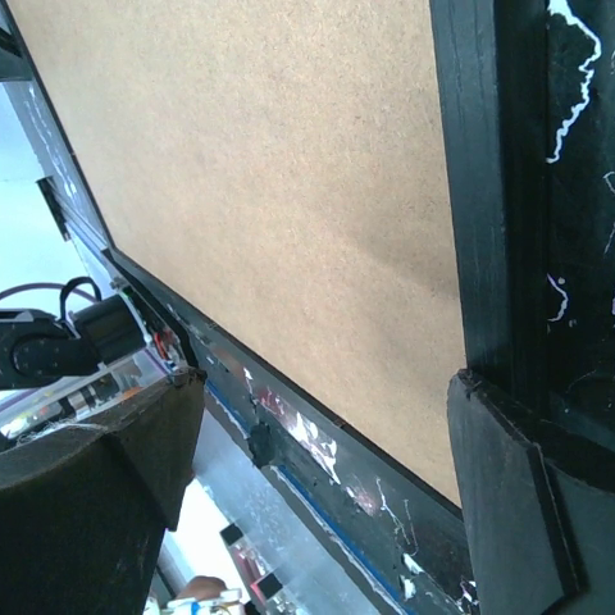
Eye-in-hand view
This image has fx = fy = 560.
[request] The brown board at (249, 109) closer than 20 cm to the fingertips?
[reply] Yes.
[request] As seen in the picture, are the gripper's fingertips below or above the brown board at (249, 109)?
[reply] Below.
